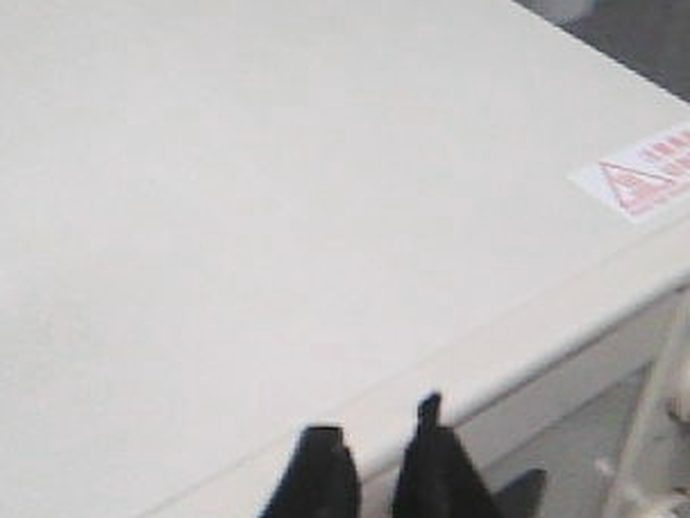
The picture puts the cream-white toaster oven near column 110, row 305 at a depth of 233mm.
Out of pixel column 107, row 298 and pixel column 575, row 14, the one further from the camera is pixel column 575, row 14.
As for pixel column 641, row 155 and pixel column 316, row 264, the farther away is pixel column 641, row 155.
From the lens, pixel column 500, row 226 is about 266mm away.
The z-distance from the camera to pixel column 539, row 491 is 283mm.
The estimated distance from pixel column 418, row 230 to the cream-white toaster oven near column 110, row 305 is 74mm.
